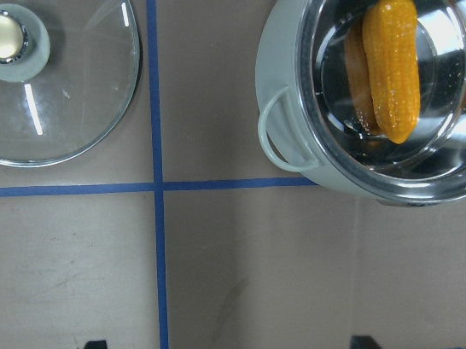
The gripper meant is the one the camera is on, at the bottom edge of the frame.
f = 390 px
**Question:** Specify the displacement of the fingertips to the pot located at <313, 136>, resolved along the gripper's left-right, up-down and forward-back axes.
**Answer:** Right 3.2 inches, up 3.8 inches, forward 6.5 inches

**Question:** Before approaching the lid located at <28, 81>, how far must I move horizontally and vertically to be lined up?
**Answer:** Left 7.3 inches, up 6.3 inches

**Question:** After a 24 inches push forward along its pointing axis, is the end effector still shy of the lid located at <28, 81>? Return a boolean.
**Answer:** False

